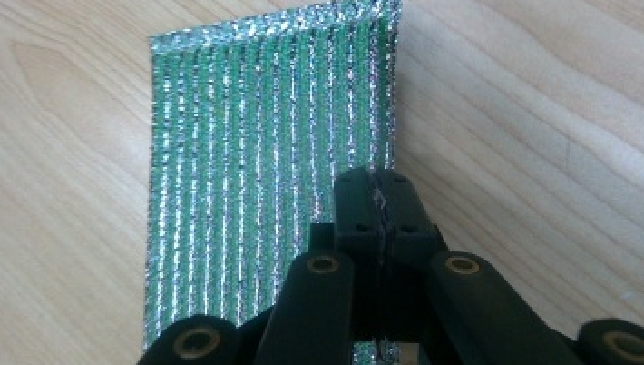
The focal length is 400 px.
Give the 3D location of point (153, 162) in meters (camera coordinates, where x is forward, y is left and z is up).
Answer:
(0.133, 0.057, 0.007)

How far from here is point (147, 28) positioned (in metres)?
0.157

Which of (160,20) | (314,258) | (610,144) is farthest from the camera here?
(160,20)

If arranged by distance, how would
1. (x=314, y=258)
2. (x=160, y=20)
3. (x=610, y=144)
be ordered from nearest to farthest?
(x=314, y=258)
(x=610, y=144)
(x=160, y=20)

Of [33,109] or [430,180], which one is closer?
[430,180]

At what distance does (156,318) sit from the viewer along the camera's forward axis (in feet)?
0.423

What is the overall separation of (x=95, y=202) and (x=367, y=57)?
4.79 inches

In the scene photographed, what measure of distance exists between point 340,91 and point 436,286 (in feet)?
0.221

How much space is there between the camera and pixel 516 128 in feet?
0.414

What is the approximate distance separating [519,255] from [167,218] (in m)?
0.114

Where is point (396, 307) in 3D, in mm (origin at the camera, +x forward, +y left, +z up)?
(79, -15, -25)

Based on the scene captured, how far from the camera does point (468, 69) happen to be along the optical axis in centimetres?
13.0

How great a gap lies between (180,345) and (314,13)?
96 millimetres

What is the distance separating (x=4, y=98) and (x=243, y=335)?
17.6cm

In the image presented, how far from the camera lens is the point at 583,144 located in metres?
0.122

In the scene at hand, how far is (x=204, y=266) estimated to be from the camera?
12.6cm

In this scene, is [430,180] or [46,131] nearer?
[430,180]

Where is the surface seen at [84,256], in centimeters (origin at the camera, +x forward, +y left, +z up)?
(15.8, 9.5, -3.0)

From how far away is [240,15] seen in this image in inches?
5.86

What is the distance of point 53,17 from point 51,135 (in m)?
0.050

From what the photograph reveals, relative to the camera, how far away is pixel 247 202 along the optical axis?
0.125m

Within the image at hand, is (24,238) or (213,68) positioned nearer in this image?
(213,68)

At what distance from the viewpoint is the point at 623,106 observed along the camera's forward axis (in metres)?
0.120
